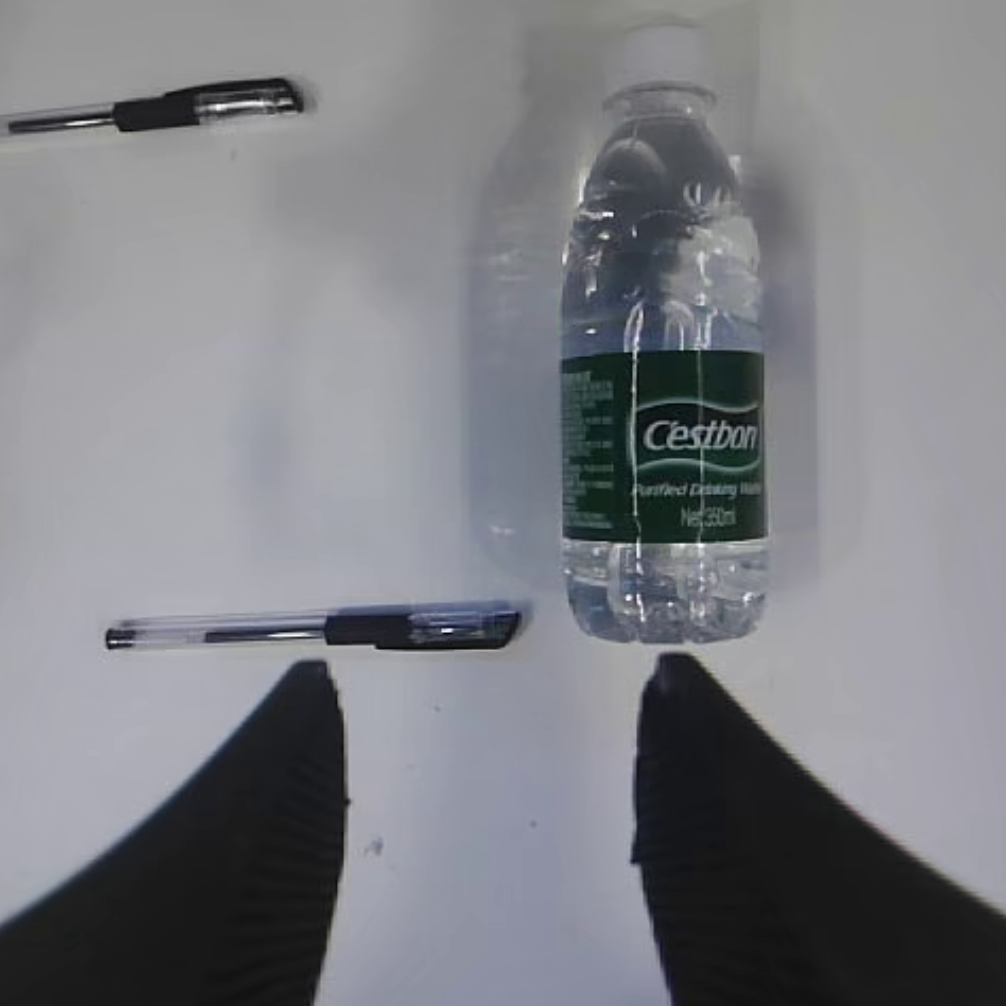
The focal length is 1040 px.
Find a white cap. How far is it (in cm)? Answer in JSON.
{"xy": [661, 51], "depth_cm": 29.8}
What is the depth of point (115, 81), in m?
0.376
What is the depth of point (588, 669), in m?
0.350
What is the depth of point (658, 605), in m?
0.290
